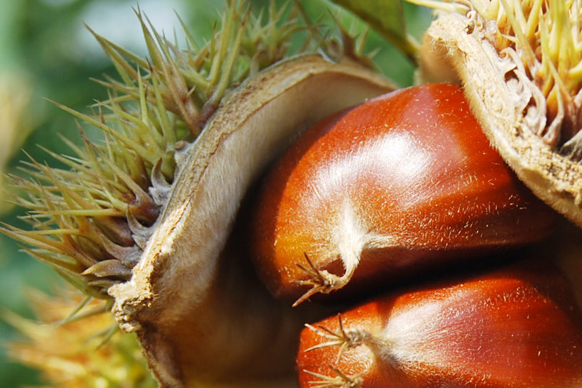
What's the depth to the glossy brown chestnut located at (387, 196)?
Roughly 13 cm
